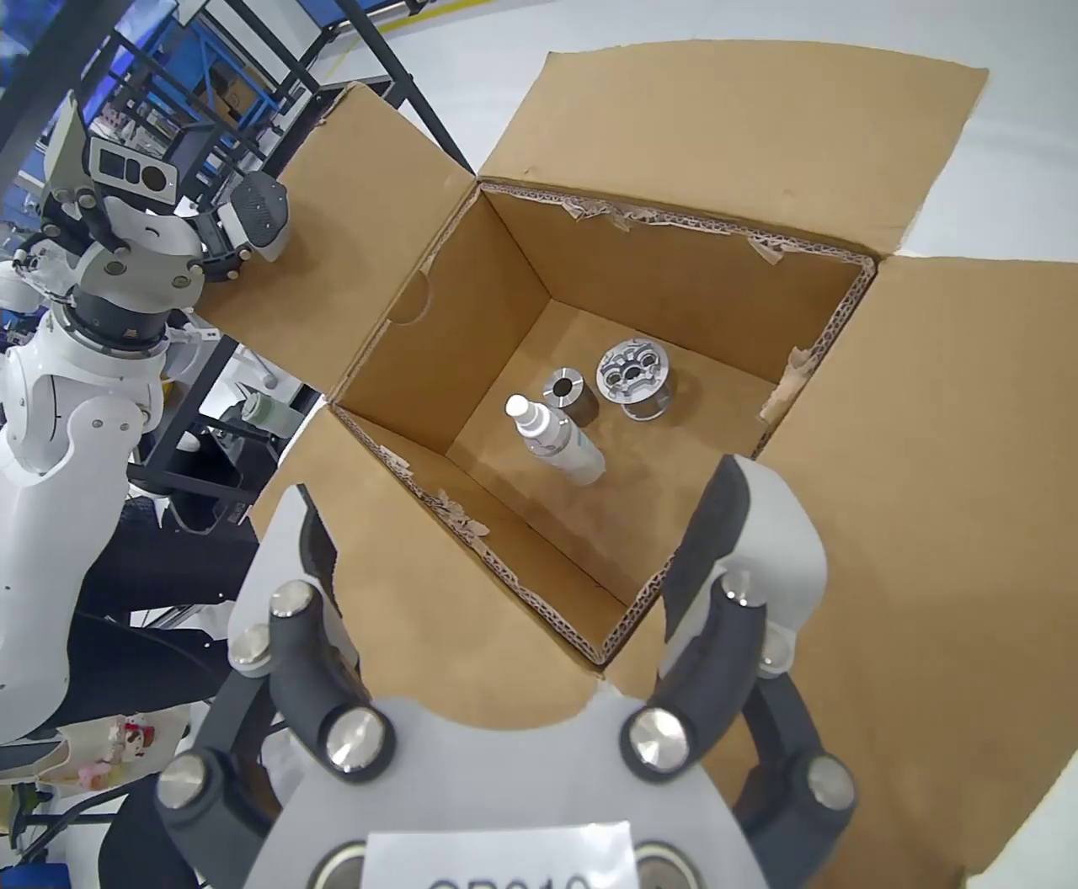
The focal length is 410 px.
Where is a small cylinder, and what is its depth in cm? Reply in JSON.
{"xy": [567, 390], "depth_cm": 36.8}
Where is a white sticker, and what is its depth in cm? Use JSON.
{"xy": [593, 856], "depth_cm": 4.5}
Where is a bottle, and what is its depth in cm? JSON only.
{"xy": [556, 439], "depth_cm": 29.1}
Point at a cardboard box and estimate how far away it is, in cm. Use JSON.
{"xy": [720, 202], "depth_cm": 21.7}
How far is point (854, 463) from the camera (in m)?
0.158
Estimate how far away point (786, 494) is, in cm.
8.3
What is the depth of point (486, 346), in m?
0.428
